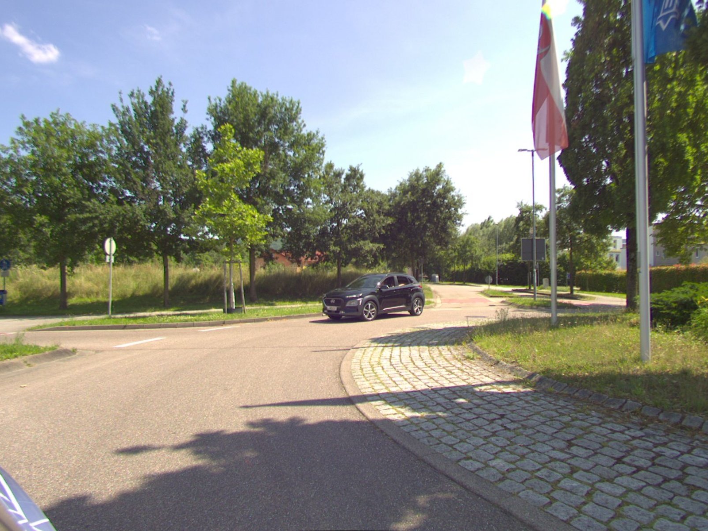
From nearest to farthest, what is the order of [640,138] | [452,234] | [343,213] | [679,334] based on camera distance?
[640,138] → [679,334] → [343,213] → [452,234]

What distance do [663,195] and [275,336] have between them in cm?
924

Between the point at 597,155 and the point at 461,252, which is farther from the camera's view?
the point at 461,252

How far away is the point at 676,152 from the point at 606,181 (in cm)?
136

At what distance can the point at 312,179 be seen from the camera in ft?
88.1

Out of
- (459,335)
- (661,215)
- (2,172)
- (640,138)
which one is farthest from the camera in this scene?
(2,172)

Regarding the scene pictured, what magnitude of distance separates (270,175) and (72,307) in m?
13.7

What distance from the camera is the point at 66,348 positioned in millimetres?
9967

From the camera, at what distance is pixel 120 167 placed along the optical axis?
26146mm

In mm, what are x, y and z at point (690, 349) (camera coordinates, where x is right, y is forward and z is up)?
(4610, 6059, -1117)

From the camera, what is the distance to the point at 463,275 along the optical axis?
79.7 m

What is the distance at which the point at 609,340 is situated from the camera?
7.07 meters

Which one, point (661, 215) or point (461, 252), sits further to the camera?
point (461, 252)

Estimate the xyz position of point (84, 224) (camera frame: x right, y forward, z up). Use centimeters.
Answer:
(-1320, 2162, 194)

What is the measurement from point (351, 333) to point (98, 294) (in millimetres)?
23059

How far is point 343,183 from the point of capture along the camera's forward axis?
101ft

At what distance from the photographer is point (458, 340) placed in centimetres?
894

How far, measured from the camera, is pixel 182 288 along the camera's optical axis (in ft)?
94.6

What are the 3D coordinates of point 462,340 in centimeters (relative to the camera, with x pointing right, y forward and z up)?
(221, 904, -149)

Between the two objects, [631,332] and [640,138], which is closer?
[640,138]

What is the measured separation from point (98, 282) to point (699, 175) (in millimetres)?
30776

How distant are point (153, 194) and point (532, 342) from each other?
1951 centimetres

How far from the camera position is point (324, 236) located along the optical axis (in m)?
29.8
